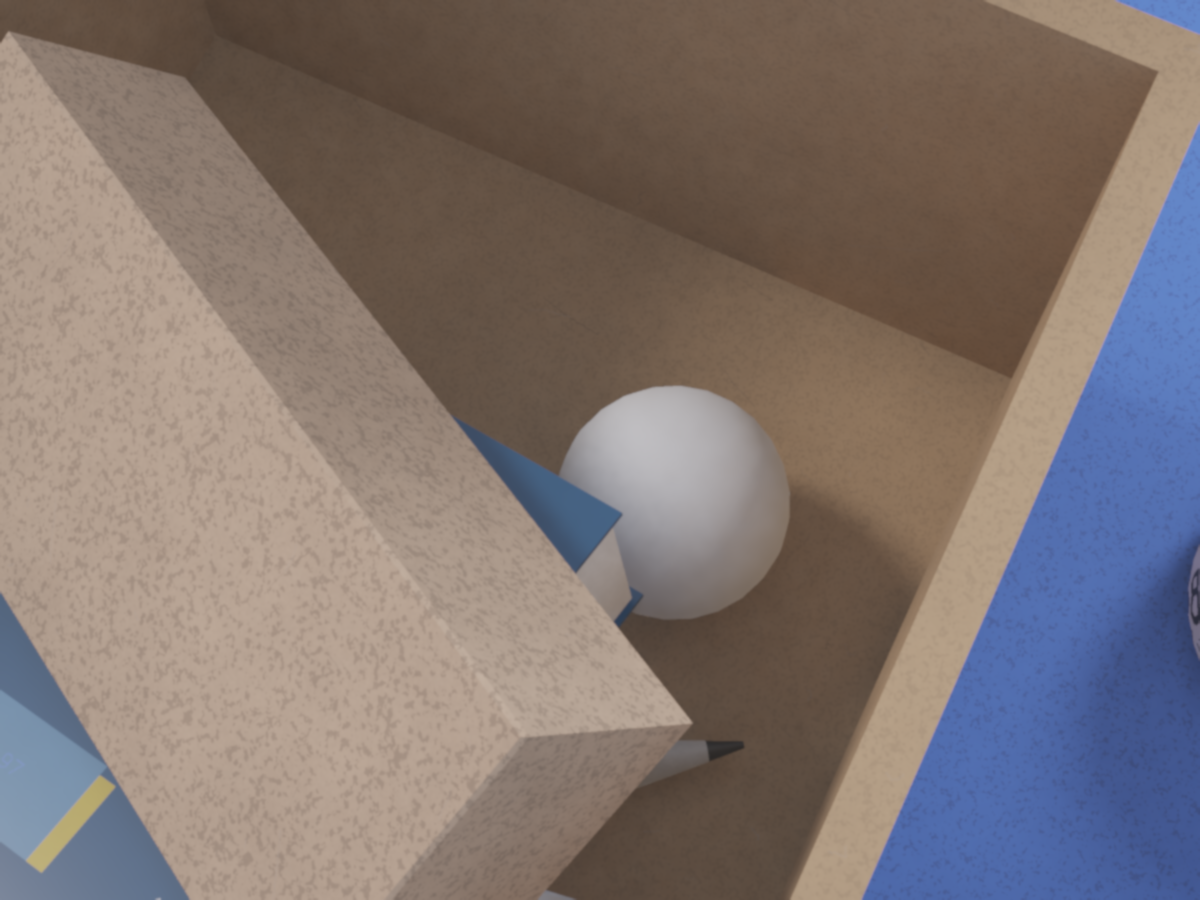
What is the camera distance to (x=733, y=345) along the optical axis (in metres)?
0.58

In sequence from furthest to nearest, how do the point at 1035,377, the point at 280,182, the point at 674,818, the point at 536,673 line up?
the point at 280,182 > the point at 674,818 > the point at 1035,377 > the point at 536,673

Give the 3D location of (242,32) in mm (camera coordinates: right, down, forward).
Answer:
(-98, -114, 600)

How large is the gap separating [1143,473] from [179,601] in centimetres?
27.7

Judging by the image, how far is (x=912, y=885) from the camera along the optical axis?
53.7 centimetres

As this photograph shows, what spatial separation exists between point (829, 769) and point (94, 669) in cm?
20.4

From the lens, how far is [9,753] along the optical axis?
0.42m

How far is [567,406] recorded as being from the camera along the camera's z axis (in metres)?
0.57

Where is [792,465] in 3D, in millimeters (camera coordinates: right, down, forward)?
(50, 4, 568)

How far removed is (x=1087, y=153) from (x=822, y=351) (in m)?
0.13

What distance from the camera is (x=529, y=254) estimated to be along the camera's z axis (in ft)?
1.93

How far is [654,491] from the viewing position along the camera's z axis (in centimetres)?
50.5

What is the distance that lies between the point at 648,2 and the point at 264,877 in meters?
0.21

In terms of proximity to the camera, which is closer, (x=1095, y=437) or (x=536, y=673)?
(x=536, y=673)

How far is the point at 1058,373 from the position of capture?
1.305 ft

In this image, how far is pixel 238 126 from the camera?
0.60 meters

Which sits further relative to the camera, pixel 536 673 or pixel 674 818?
pixel 674 818

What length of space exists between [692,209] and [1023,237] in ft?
0.33

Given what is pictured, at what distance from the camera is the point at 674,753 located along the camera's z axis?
0.53m

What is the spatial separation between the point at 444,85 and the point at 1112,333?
18.8cm

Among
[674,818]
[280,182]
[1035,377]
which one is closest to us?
[1035,377]

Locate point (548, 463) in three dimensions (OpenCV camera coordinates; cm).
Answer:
(-1.3, 0.4, 56.9)
